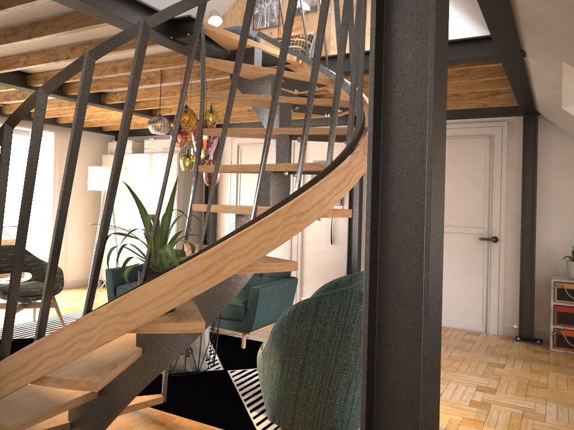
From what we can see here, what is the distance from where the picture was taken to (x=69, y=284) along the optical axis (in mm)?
7342

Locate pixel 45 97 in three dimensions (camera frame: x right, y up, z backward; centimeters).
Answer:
(-99, 40, -203)

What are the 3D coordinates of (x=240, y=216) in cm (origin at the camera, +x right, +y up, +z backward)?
(-23, -12, -250)

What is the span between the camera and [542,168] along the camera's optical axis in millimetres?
5203

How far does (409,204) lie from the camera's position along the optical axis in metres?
1.07

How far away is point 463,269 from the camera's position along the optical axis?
5544mm

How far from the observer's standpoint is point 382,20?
3.60 ft

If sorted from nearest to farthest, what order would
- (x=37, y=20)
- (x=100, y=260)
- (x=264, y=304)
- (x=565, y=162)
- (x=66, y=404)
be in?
1. (x=100, y=260)
2. (x=66, y=404)
3. (x=37, y=20)
4. (x=264, y=304)
5. (x=565, y=162)

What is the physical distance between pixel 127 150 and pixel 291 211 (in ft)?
19.1

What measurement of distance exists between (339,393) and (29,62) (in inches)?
133

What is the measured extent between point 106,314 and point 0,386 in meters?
0.58

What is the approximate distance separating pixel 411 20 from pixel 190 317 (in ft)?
4.74

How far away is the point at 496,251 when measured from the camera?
5369 mm

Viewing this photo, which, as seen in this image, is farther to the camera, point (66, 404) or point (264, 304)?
point (264, 304)

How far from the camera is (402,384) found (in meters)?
1.07

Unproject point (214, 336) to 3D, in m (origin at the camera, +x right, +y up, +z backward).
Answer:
(-0.72, -1.42, -4.96)

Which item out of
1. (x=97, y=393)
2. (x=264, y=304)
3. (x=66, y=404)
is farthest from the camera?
(x=264, y=304)

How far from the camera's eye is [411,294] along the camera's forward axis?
1.06 metres

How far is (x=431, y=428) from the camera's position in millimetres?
1030

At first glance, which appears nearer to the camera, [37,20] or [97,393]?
[97,393]

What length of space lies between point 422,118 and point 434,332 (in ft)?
1.48

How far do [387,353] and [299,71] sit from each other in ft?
10.1

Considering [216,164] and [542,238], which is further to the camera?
[542,238]
